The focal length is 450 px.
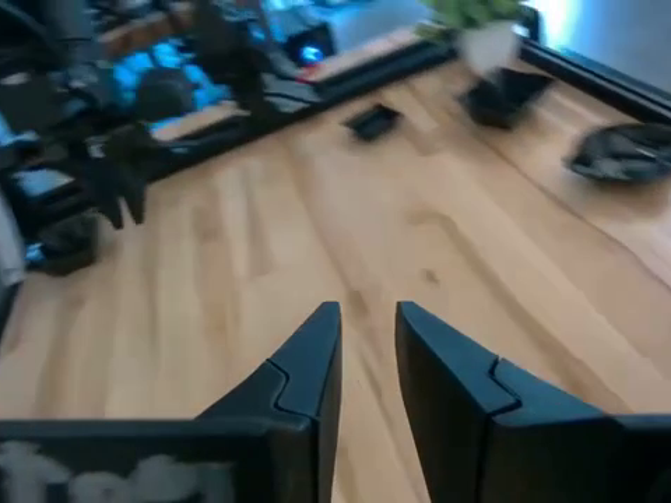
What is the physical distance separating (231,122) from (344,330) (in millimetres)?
427

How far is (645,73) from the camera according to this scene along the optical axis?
1.968 metres

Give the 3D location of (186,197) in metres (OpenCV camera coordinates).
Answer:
(-0.200, -0.072, 0.610)

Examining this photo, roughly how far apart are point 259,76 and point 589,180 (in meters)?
0.437

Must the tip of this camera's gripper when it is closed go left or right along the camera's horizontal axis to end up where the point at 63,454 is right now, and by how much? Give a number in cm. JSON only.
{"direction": "left", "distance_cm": 3.1}

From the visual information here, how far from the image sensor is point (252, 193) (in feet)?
1.875

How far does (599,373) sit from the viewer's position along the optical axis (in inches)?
11.95

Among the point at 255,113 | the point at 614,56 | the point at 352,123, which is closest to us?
the point at 352,123

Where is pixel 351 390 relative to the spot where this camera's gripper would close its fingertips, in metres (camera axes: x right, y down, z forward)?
(0.002, 0.087, 0.236)

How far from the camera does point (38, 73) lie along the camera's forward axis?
0.324 metres

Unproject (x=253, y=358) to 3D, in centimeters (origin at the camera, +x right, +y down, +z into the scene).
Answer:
(-7.0, 9.2, 39.1)

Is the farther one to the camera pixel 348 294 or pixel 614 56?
pixel 614 56

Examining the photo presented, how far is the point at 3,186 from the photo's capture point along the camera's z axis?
0.607m

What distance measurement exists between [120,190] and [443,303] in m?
0.304

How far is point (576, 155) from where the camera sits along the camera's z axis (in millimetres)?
422

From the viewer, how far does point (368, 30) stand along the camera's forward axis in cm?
315.4

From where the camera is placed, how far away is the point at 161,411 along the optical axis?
0.378m

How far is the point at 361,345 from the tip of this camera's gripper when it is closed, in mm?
268

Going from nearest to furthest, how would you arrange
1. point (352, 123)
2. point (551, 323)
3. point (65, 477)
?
point (65, 477) < point (551, 323) < point (352, 123)

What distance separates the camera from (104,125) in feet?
1.231

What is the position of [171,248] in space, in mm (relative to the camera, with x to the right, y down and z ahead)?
(-194, -4, 538)

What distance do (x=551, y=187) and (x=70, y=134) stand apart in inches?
16.90

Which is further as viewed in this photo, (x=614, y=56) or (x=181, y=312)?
(x=614, y=56)

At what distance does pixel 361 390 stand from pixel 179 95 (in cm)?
27.0

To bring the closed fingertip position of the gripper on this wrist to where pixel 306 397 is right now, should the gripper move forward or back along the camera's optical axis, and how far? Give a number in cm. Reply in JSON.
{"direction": "back", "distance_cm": 4.6}

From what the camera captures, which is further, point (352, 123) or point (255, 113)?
point (255, 113)

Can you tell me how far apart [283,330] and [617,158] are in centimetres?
33.3
